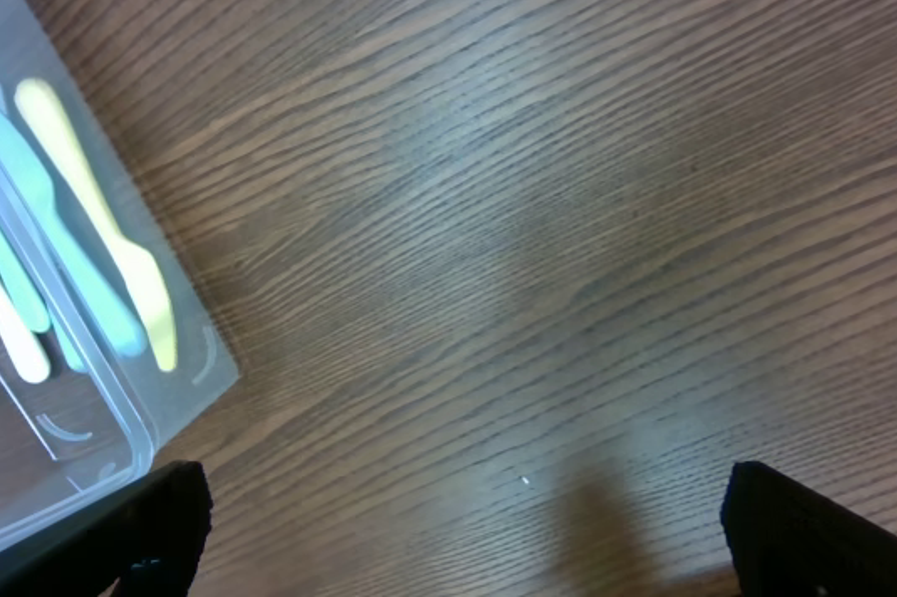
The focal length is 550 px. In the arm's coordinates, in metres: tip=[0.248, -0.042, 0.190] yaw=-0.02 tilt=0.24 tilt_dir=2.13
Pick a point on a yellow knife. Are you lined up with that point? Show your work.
Yellow knife: at (39, 104)
Spot straight below the gripper: (509, 273)
Offset right in the image ≈ -0.257 m
Offset up in the image ≈ 0.088 m
Image right, in the arm's axes = (cos(yaw), sin(yaw)) = (cos(-0.02), sin(-0.02)) = (1.000, -0.020)
Image up, in the arm's axes = (-sin(yaw), cos(yaw)) = (0.020, 1.000)
Move = offset right × image right + offset up × image up = -0.257 × (1.000, -0.020) + 0.088 × (0.020, 1.000) = (-0.255, 0.093) m
New position = tip + move = (0.248, -0.042) + (-0.255, 0.093) = (-0.007, 0.051) m
Distance to move = √((-0.255)² + 0.093²) = 0.271 m
Lined up (within 0.02 m)? 0.271 ≥ 0.02, so no
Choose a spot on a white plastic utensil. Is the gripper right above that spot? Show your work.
White plastic utensil: at (29, 356)
Spot straight below the gripper: (509, 273)
Offset right in the image ≈ -0.299 m
Offset up in the image ≈ -0.061 m
Image right, in the arm's axes = (cos(yaw), sin(yaw)) = (cos(-0.02), sin(-0.02)) = (1.000, -0.020)
Image up, in the arm's axes = (-sin(yaw), cos(yaw)) = (0.020, 1.000)
Move = offset right × image right + offset up × image up = -0.299 × (1.000, -0.020) + (-0.061) × (0.020, 1.000) = (-0.300, -0.055) m
New position = tip + move = (0.248, -0.042) + (-0.300, -0.055) = (-0.052, -0.097) m
Distance to move = √((-0.300)² + (-0.055)²) = 0.305 m
Lined up (within 0.02 m)? 0.305 ≥ 0.02, so no
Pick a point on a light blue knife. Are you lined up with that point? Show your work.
Light blue knife: at (114, 319)
Spot straight below the gripper: (509, 273)
Offset right in the image ≈ -0.231 m
Offset up in the image ≈ -0.034 m
Image right, in the arm's axes = (cos(yaw), sin(yaw)) = (cos(-0.02), sin(-0.02)) = (1.000, -0.020)
Image up, in the arm's axes = (-sin(yaw), cos(yaw)) = (0.020, 1.000)
Move = offset right × image right + offset up × image up = -0.231 × (1.000, -0.020) + (-0.034) × (0.020, 1.000) = (-0.232, -0.029) m
New position = tip + move = (0.248, -0.042) + (-0.232, -0.029) = (0.016, -0.071) m
Distance to move = √((-0.232)² + (-0.029)²) = 0.234 m
Lined up (within 0.02 m)? 0.234 ≥ 0.02, so no
